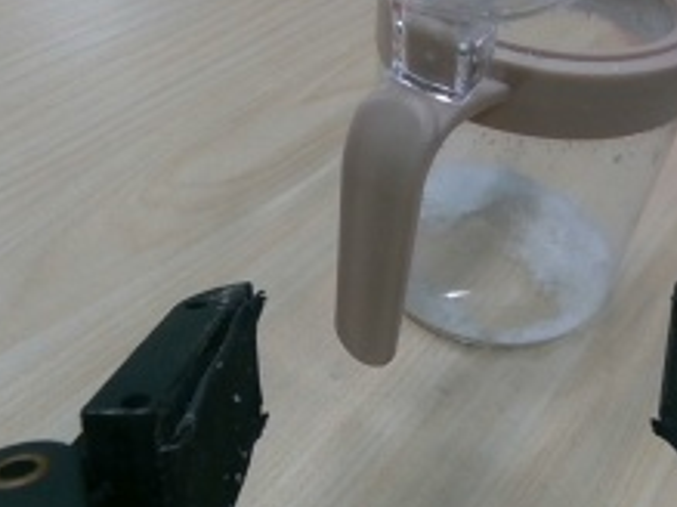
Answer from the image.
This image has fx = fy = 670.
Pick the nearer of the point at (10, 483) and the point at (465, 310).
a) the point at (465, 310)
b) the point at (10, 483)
b)
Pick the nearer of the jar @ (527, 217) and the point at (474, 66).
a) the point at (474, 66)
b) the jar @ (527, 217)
a)
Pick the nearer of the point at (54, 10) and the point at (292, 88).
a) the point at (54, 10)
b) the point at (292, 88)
b)
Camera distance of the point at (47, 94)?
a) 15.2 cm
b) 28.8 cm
b)
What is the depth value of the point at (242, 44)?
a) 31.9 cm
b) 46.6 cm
a)
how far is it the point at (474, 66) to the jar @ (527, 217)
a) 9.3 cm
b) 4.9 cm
b)
